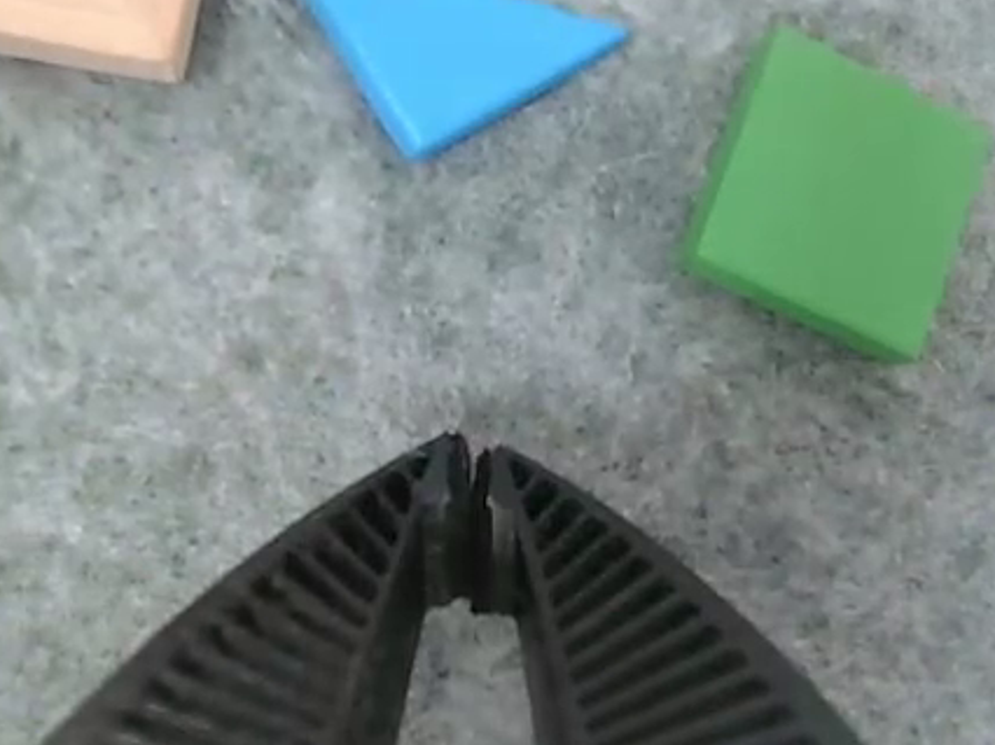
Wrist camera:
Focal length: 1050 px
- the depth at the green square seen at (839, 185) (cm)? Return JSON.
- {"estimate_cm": 14.3}
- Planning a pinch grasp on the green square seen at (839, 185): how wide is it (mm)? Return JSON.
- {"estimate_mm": 36}
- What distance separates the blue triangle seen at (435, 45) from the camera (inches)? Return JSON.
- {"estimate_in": 5.3}
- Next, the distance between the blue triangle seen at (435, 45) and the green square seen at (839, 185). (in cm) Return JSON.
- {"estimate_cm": 5.7}
